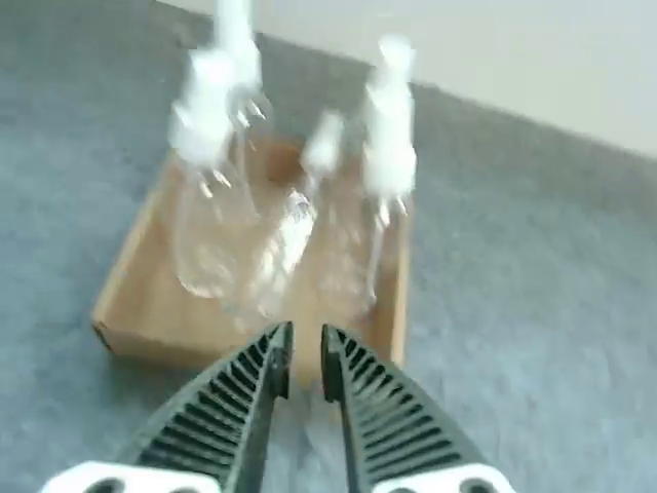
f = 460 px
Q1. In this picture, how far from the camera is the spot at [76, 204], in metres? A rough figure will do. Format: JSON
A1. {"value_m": 0.30}

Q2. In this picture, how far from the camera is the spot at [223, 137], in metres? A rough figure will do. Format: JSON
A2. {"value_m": 0.20}

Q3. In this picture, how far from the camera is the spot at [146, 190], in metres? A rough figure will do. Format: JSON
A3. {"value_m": 0.32}

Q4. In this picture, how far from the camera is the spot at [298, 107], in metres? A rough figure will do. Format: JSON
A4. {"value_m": 0.39}

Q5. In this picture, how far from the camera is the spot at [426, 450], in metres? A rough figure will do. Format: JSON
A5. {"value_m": 0.08}

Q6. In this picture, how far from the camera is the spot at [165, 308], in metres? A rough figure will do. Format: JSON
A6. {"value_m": 0.27}

